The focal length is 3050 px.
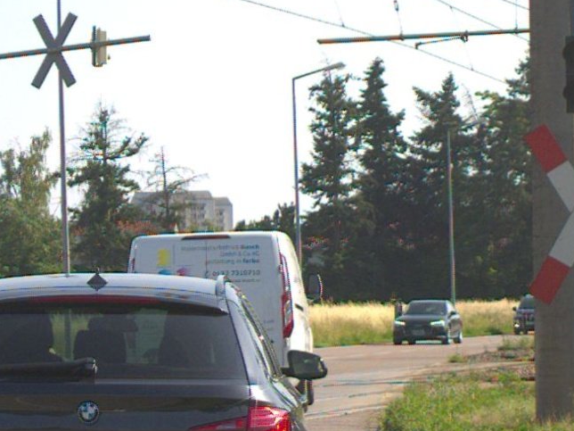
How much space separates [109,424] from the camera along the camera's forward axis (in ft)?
38.2

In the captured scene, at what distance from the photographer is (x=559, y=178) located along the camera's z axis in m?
24.8

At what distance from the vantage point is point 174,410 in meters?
11.8

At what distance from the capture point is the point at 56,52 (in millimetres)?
50676

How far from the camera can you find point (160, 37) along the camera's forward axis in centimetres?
5007

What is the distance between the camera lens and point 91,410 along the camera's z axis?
11770 millimetres
